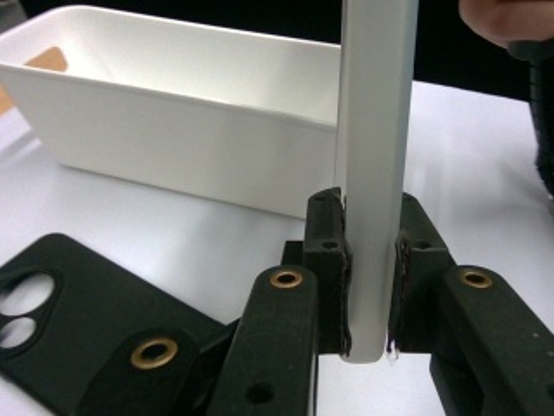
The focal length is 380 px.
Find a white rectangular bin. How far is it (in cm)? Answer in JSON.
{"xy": [184, 108], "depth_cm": 22.4}
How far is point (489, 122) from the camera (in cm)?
39.0
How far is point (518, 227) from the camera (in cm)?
29.4
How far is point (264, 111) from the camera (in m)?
0.212
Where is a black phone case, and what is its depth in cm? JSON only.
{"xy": [103, 307], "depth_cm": 21.7}
